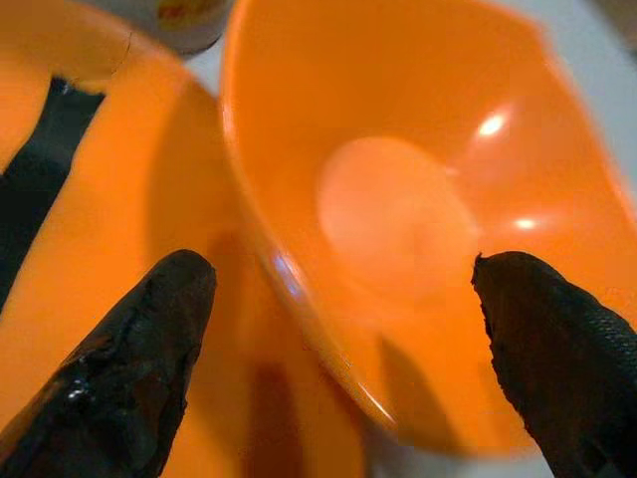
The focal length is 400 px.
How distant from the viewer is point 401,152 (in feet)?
0.665

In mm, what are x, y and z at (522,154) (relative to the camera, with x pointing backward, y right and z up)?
(-201, 102, 41)

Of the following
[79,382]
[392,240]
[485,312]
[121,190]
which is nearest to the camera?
[79,382]

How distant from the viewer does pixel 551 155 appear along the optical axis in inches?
7.70

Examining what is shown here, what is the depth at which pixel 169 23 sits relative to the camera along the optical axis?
6.48 inches

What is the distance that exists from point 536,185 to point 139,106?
0.181m

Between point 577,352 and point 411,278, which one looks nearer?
point 577,352

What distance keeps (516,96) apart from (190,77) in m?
0.155

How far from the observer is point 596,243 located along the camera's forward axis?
0.574 feet

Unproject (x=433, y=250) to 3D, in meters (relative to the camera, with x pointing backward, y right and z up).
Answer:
(-0.188, 0.054, -0.006)

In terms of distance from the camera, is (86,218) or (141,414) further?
(86,218)

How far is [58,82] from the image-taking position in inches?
5.40

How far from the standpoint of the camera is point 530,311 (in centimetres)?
8.0

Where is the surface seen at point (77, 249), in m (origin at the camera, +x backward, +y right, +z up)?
(-0.122, -0.073, -0.004)

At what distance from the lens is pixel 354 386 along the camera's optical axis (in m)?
0.094

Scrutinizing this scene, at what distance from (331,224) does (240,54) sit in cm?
7.7

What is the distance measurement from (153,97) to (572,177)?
7.36 inches

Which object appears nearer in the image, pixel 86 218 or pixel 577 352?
pixel 577 352

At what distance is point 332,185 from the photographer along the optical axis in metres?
0.178

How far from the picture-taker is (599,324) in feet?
0.215

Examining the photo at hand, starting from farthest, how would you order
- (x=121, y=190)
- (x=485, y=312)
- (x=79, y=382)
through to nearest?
(x=121, y=190) → (x=485, y=312) → (x=79, y=382)

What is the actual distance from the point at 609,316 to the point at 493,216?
0.143 meters

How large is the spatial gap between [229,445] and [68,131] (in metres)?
0.112
